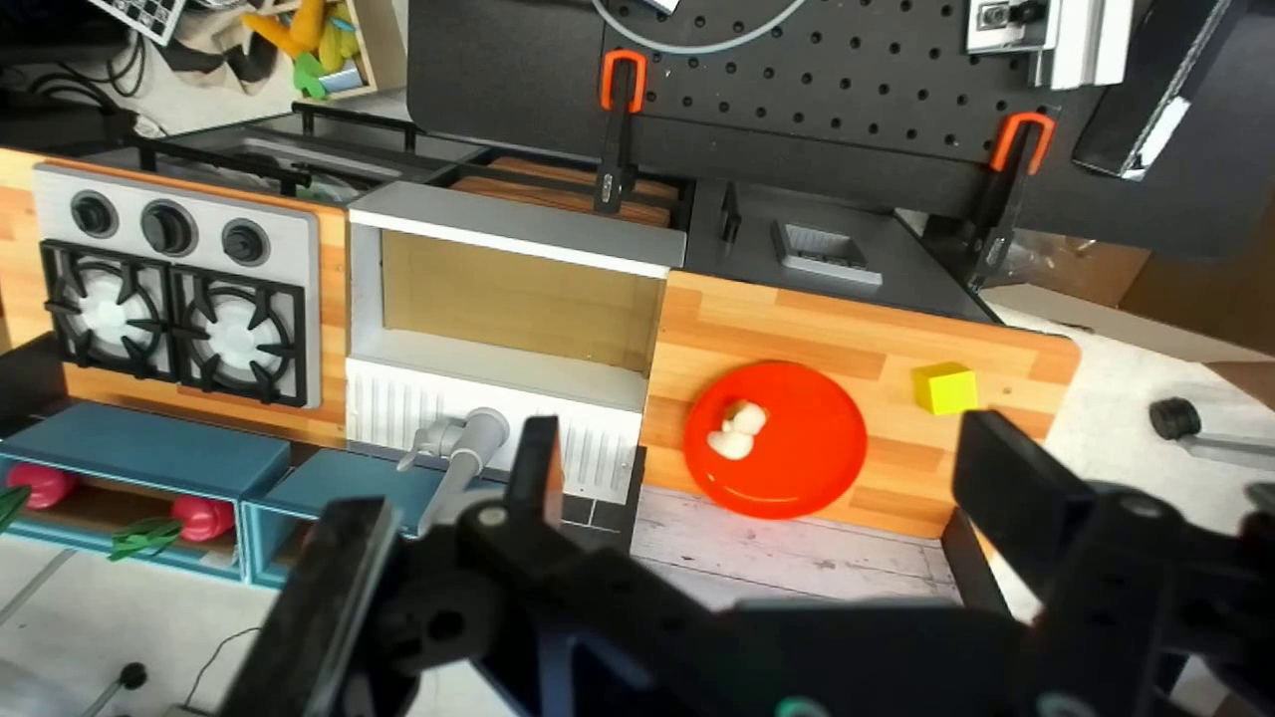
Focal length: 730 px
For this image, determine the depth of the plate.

76.5 cm

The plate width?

19.0 cm

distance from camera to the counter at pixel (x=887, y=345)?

71.5 cm

